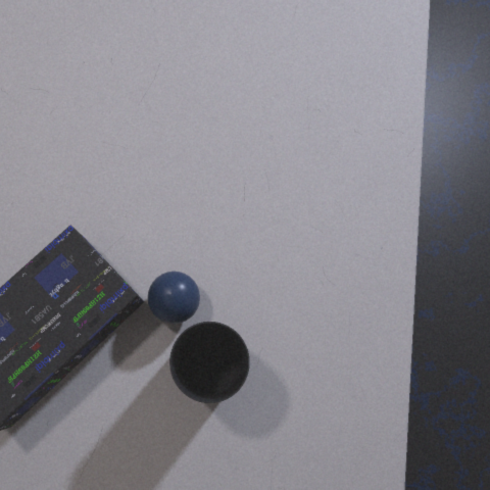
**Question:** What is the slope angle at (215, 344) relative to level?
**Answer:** 0 degrees

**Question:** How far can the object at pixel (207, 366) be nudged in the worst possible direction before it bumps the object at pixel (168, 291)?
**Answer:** 1.0 cm

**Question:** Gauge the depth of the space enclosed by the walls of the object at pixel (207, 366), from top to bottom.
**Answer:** 8.2 cm

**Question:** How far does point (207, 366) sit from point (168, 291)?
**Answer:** 8.3 cm

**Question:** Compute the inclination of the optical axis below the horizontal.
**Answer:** 78 degrees

